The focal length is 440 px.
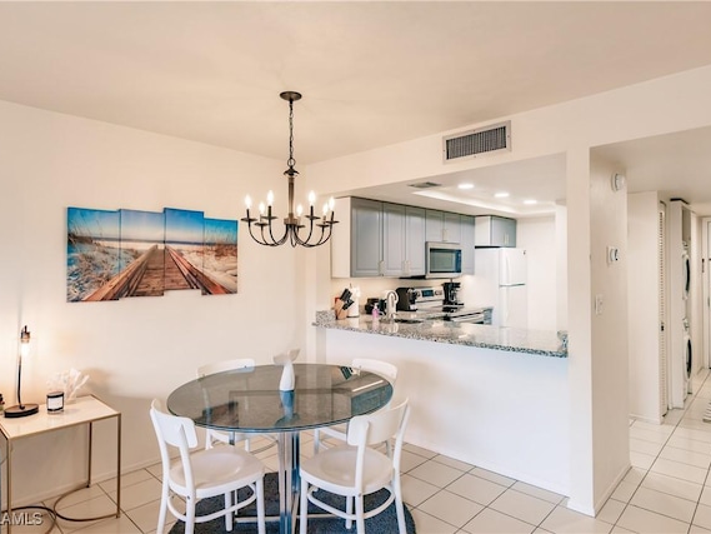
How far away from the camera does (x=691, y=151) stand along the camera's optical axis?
2689 mm

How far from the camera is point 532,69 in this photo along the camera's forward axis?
2.24 meters

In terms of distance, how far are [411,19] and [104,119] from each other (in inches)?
89.7

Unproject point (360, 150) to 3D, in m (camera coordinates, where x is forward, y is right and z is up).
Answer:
(3.77, 0.04, 1.00)

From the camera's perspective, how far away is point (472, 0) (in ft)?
5.48

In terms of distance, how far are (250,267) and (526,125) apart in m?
2.45

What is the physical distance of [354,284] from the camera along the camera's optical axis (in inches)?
192

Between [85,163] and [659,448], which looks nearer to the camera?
[85,163]

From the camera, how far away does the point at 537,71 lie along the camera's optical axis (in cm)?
227

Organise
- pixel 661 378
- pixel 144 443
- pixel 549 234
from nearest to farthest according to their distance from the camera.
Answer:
1. pixel 144 443
2. pixel 661 378
3. pixel 549 234

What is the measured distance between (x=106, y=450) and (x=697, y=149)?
4.30 m

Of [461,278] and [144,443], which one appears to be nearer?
[144,443]

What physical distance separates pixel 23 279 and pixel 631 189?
488 centimetres

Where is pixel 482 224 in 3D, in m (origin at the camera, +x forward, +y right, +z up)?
(5.93, 1.72, 0.57)

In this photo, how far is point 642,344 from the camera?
13.9ft

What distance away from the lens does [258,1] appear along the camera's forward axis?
1.67 m

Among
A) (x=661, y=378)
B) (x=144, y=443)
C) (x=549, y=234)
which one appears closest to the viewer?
(x=144, y=443)

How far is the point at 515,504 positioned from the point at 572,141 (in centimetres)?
225

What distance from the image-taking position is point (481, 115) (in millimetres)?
2900

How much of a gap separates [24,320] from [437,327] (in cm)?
297

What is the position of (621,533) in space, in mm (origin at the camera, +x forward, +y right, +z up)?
(2402, 1460, -1461)

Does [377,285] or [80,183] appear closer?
[80,183]

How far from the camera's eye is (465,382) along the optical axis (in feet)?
11.0
